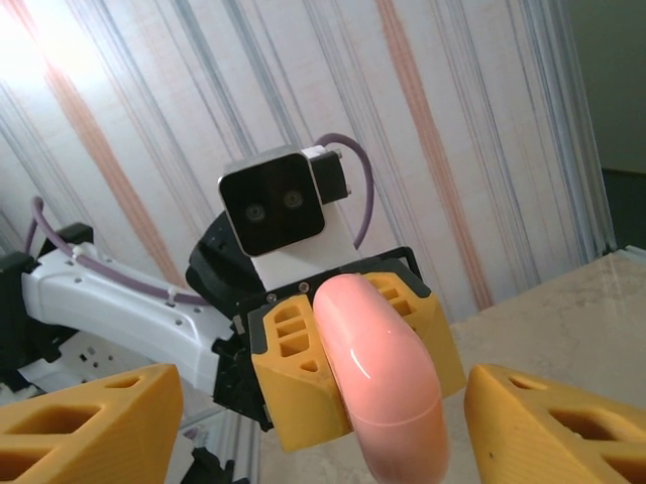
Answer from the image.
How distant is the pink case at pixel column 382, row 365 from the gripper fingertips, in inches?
0.7 inches
